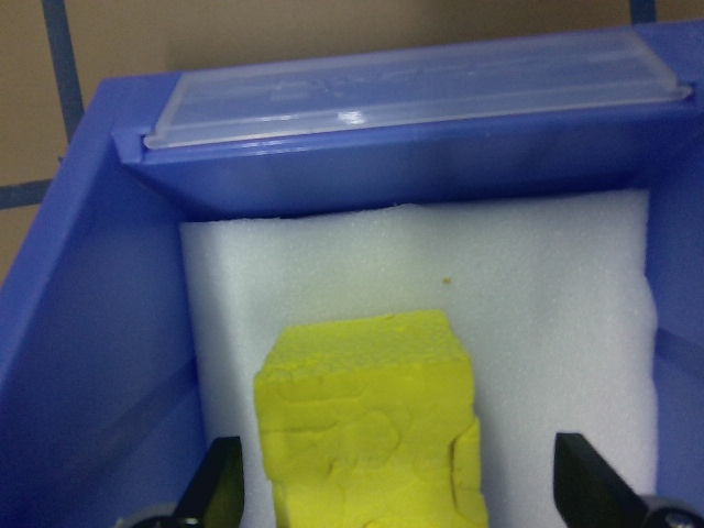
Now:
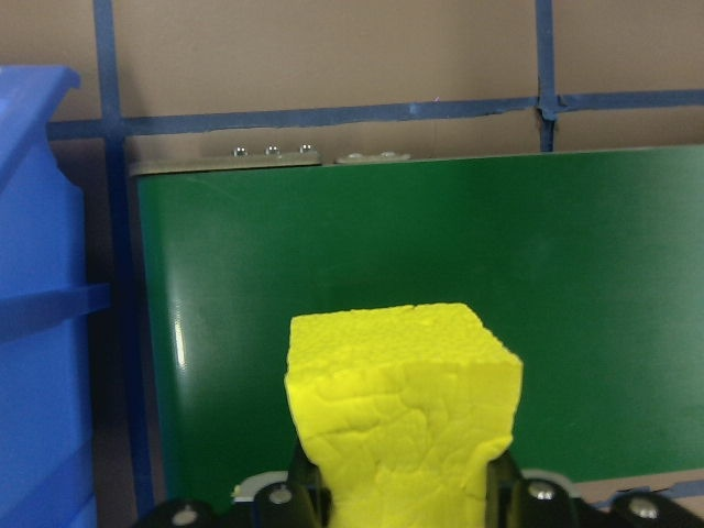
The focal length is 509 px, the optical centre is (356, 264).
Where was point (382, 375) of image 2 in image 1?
moved
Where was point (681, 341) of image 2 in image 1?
out of view
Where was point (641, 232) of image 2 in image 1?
out of view
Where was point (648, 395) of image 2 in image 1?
out of view
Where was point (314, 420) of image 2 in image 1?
moved
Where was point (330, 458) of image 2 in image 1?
moved
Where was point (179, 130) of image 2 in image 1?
out of view
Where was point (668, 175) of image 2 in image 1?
out of view
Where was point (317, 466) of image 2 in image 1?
on the gripper
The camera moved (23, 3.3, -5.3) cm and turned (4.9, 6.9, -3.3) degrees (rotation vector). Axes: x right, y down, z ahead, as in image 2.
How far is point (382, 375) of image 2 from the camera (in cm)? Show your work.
Match in image 1: it moved, so can't triangulate
Depth ≈ 12.6 cm
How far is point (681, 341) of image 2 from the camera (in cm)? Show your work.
Match in image 1: out of view, so can't triangulate
Depth ≈ 23.2 cm
